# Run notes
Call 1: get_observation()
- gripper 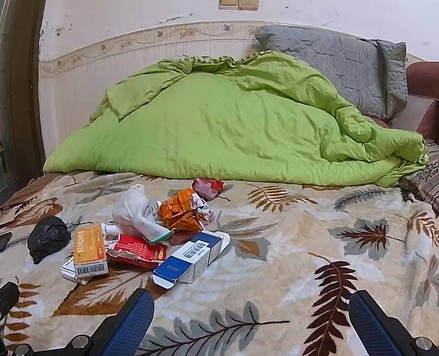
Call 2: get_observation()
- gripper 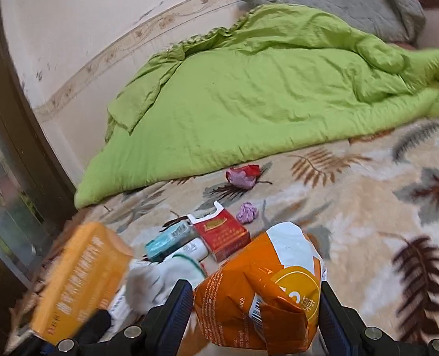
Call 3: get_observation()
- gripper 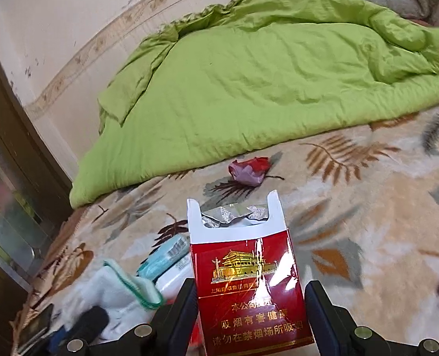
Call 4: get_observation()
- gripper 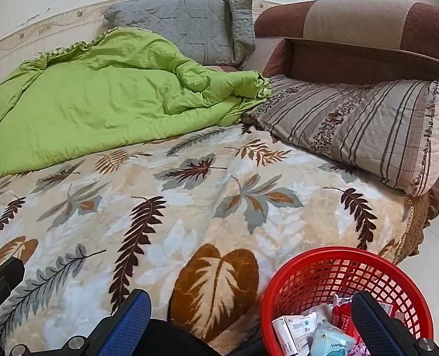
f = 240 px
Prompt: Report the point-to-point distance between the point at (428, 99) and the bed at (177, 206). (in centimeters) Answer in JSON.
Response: {"result_cm": 57.2}

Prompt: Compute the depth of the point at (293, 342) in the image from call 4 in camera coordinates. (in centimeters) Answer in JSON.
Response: {"result_cm": 17.5}

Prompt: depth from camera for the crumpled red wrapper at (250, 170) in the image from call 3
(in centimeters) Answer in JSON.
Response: {"result_cm": 35.2}

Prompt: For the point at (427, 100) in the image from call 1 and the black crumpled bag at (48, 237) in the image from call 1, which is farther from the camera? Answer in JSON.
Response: {"result": "point at (427, 100) in the image from call 1"}

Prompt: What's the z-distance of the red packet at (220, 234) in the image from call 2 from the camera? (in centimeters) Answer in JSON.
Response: {"result_cm": 31.5}

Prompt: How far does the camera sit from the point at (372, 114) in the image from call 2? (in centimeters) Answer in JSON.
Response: {"result_cm": 45.2}

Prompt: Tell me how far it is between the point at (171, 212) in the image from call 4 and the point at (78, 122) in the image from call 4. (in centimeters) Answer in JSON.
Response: {"result_cm": 54.6}

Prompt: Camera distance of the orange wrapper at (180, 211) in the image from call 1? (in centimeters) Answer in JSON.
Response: {"result_cm": 34.8}

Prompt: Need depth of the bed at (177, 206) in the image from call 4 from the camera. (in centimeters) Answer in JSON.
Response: {"result_cm": 38.5}

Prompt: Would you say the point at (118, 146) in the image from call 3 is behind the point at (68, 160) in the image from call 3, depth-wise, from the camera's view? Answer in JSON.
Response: {"result": false}

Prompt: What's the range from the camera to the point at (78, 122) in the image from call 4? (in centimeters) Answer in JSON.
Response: {"result_cm": 67.0}

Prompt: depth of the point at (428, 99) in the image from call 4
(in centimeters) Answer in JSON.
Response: {"result_cm": 36.8}

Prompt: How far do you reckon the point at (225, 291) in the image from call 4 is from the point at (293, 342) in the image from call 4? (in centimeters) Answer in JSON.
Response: {"result_cm": 10.5}

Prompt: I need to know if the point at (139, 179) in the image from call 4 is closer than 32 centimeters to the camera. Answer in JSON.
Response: {"result": false}

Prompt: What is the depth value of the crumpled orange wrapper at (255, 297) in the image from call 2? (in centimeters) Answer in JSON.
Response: {"result_cm": 8.7}

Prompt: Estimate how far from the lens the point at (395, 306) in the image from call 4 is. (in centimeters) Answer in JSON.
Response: {"result_cm": 22.2}

